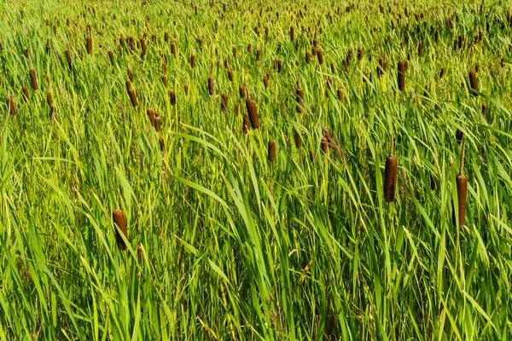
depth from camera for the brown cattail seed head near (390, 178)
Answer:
Depth: 3.01 meters.
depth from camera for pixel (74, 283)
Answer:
Depth: 3.84 meters.
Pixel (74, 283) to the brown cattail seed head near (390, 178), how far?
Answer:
roughly 1.52 meters
